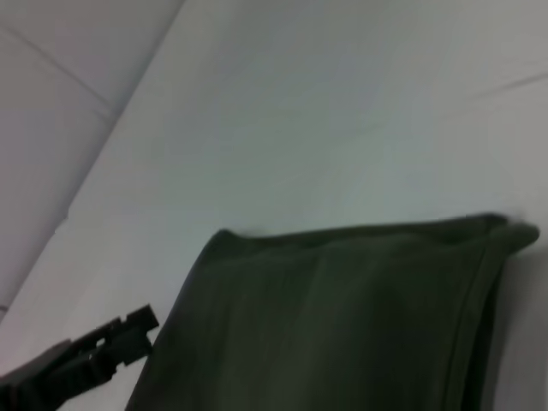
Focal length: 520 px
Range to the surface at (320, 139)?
17.8 in

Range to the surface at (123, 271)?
22.7 in

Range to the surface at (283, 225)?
16.4 in

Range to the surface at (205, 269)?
17.8 in

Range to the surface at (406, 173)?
14.0 in

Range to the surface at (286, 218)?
16.5 in

